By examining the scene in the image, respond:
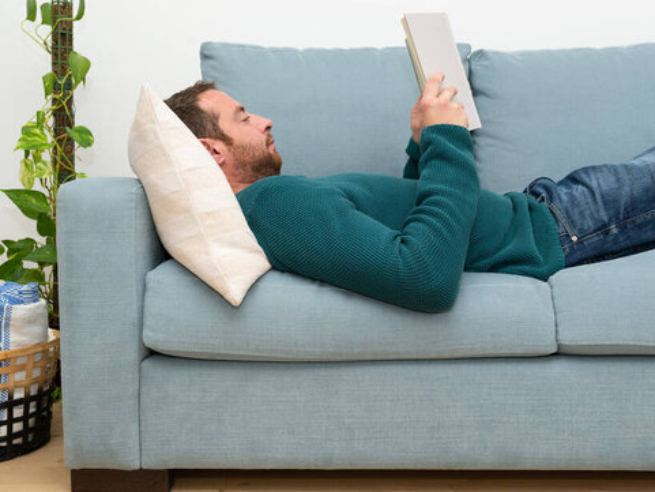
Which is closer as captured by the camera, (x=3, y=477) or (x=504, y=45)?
(x=3, y=477)

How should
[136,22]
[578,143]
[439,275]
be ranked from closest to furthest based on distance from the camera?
[439,275]
[578,143]
[136,22]

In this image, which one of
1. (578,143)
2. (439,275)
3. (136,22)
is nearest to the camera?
(439,275)

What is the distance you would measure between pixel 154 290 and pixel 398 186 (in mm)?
559

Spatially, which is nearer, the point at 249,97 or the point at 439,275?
the point at 439,275

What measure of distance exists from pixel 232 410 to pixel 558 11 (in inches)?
69.7

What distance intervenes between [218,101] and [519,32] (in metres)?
1.22

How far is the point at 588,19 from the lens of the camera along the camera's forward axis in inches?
101

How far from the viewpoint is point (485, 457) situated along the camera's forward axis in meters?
1.48

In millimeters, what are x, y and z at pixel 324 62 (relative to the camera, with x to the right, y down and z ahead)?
(-8, -496, 2141)

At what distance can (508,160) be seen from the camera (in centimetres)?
207

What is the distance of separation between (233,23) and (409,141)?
0.87 meters

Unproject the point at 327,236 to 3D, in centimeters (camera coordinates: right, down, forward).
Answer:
(0, -2, 142)

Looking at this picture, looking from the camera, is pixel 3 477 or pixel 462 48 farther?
pixel 462 48

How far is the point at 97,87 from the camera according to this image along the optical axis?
8.42 feet

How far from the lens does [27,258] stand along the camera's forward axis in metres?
2.08

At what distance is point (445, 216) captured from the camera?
1.43 meters

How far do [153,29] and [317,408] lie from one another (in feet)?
5.16

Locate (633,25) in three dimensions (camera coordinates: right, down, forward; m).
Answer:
(0.98, -0.70, 2.56)

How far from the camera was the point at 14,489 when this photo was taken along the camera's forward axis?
5.02ft

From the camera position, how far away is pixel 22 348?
1.68 metres

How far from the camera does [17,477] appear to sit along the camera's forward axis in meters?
1.59

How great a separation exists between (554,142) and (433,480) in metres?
0.95
